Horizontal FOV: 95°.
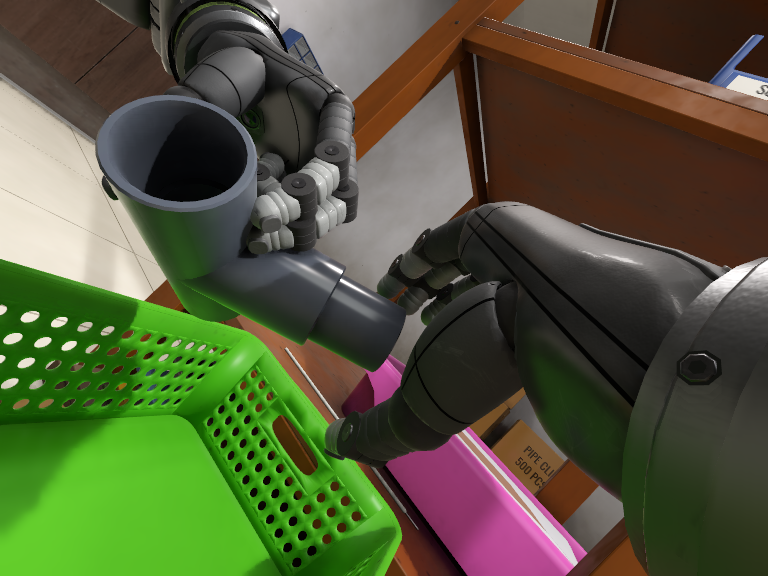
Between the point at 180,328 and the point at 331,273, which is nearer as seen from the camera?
the point at 331,273

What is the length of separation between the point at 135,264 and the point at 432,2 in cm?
299.2

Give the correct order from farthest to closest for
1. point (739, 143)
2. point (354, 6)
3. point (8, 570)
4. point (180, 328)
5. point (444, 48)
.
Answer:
point (354, 6), point (444, 48), point (739, 143), point (180, 328), point (8, 570)

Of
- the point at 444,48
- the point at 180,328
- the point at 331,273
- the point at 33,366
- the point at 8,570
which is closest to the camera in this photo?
the point at 331,273

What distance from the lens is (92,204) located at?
101.4 cm

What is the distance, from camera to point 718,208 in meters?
0.453

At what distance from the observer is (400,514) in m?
0.380

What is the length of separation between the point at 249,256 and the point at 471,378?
0.093 meters

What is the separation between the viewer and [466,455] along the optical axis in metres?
0.388

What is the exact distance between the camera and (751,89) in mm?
391

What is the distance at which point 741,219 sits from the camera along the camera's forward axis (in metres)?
0.441

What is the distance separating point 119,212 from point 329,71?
1987mm

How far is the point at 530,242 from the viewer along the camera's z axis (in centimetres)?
7.9

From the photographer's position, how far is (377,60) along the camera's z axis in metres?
2.730

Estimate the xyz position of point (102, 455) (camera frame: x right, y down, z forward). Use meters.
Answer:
(-0.196, 0.117, 0.244)

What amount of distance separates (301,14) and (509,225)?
2762 millimetres

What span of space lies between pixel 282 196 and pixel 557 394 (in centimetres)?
10.0

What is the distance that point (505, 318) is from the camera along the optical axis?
74 millimetres

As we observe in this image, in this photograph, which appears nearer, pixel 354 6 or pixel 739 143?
pixel 739 143

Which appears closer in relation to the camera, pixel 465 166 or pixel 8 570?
pixel 8 570

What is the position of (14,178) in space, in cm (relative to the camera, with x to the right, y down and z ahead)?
(-83.5, -24.8, 79.3)

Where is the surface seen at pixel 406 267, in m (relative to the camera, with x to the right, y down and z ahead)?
(0.010, -0.009, 0.160)

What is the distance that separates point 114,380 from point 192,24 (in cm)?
23.5
